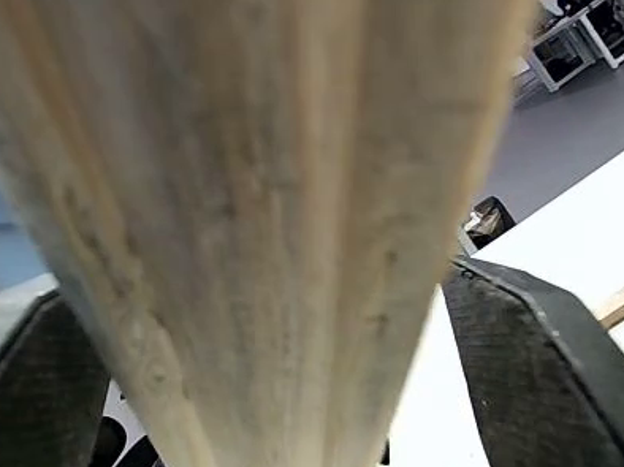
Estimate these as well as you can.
* **3D dist point column 260, row 447 to point column 208, row 5:** 6.8 cm
* **3D distance between point column 483, row 342 and point column 46, row 352:** 6.6 cm
* **distance from camera to point column 593, row 334:** 6.6 cm
* **measured distance point column 593, row 334 to point column 57, row 339:** 7.3 cm
* **point column 260, row 447 observed depth:** 7.9 cm
* **point column 208, row 5 distance from viewpoint:** 3.7 cm
* **point column 483, row 342 distance from viewpoint:** 8.0 cm
